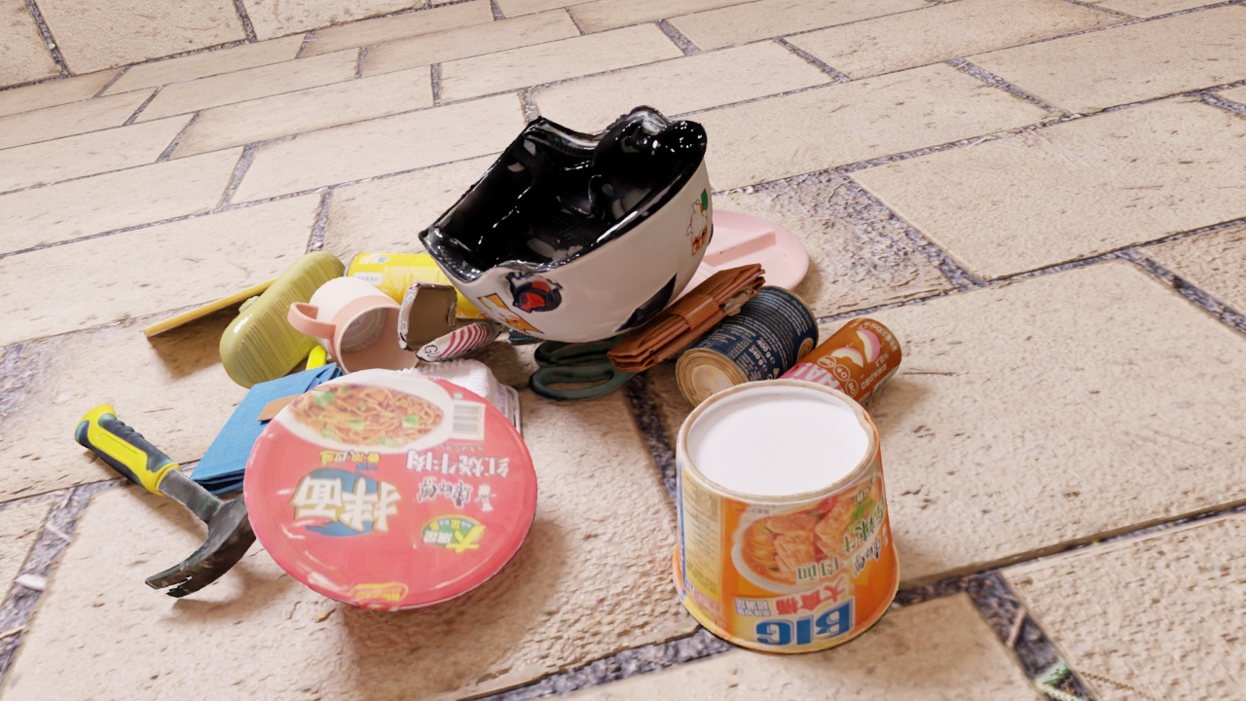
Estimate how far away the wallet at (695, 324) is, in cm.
75.3
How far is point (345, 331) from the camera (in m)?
0.83
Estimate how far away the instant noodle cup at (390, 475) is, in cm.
62.5
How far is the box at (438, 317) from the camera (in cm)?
82.0
